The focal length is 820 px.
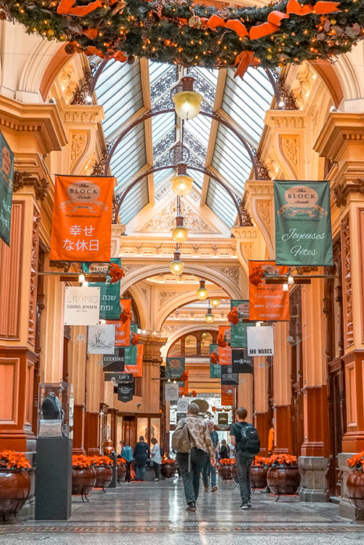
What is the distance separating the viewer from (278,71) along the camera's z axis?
55.4 ft

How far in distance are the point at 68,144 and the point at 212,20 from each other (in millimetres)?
9917

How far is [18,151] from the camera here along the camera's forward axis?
11.6 meters

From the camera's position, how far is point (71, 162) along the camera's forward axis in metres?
16.2

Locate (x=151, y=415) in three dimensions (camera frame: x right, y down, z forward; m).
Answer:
(-1.33, 6.36, 36.57)

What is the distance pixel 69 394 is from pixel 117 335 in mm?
7532

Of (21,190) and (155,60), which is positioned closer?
(155,60)

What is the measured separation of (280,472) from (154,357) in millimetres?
21371

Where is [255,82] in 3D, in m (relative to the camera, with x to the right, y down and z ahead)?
(1.75, -4.56, 19.46)

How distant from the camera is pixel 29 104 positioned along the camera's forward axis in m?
11.5

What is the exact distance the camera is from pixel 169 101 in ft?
76.2

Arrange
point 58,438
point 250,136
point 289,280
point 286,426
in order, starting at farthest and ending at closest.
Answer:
point 250,136
point 286,426
point 289,280
point 58,438

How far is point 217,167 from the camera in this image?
28016mm

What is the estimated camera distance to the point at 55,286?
51.5ft

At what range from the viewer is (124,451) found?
27.6m

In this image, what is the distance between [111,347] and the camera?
1607 cm

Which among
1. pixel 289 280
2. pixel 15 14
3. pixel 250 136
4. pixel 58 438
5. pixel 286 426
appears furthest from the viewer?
pixel 250 136

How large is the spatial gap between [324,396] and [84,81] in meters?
7.71

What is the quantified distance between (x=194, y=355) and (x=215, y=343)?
1.82 metres

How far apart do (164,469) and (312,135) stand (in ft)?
54.4

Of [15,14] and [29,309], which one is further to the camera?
[29,309]

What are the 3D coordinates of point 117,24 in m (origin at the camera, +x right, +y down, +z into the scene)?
(-0.52, -2.00, 6.57)

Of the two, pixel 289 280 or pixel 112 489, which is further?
pixel 112 489
